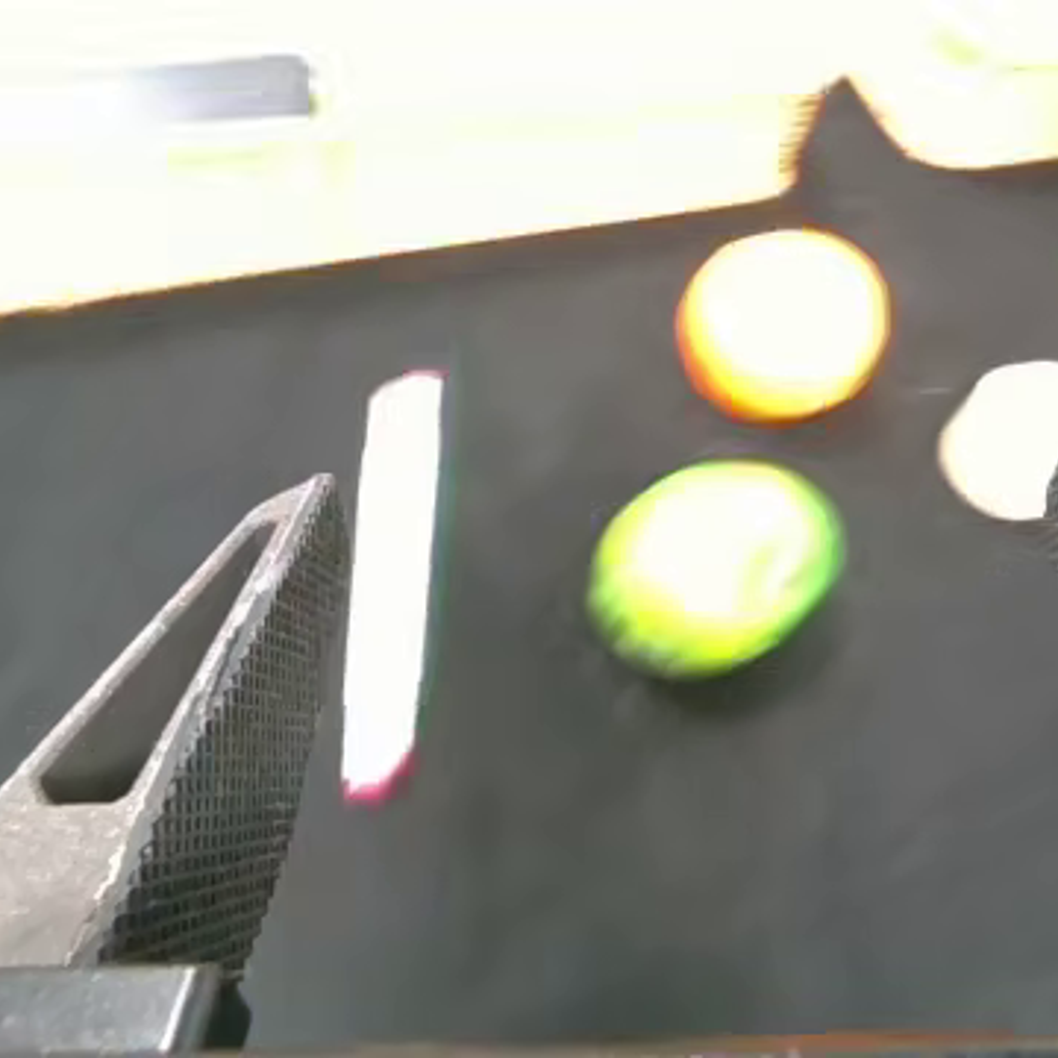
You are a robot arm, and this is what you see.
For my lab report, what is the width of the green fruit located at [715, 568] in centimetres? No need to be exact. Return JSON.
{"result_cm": 8}
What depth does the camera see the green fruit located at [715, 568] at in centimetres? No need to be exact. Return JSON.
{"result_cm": 29}
